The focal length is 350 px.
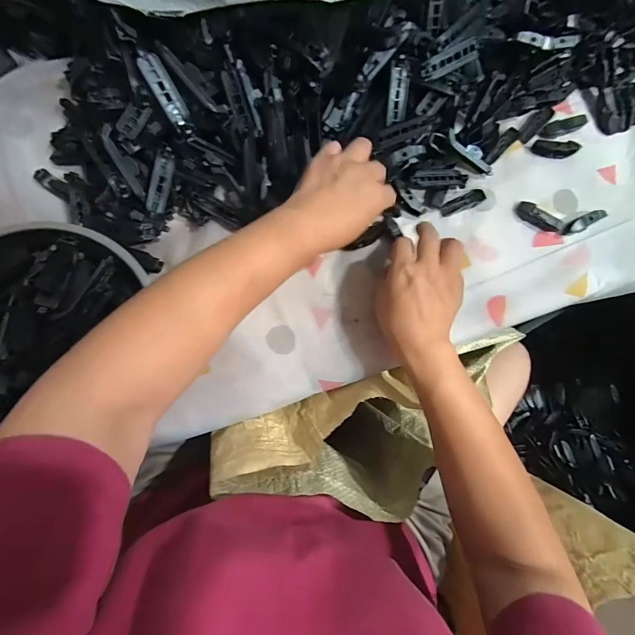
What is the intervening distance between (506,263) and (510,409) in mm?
226

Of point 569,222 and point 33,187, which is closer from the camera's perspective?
point 33,187

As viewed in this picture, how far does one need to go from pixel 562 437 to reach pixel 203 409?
76.0 centimetres

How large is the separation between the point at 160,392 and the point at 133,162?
0.839 feet

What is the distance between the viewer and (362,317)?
38.9 centimetres

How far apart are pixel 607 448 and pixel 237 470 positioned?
0.875m

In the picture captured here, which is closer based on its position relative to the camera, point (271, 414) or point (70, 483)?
point (70, 483)

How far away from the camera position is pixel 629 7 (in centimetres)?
42.0

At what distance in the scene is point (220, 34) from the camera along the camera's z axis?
12.15 inches

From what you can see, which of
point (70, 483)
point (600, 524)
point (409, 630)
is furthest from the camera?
point (600, 524)

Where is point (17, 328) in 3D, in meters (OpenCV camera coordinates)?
(-0.253, 0.009, 0.295)

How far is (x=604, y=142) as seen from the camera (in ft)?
1.409

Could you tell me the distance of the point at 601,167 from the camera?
42.8cm

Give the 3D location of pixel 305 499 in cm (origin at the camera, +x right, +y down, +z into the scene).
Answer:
(-1.1, 15.9, 30.6)

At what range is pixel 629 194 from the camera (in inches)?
16.51

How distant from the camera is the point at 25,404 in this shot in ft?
0.622

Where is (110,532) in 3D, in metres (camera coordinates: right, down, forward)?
(-0.108, 0.112, 0.182)

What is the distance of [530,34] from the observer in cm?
39.1

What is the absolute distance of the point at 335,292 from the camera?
394 millimetres

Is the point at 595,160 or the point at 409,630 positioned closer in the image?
the point at 409,630

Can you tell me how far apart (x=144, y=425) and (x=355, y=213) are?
22.7cm

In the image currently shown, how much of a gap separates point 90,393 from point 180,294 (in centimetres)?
8.0

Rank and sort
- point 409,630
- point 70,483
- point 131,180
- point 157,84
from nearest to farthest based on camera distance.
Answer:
point 70,483, point 409,630, point 157,84, point 131,180
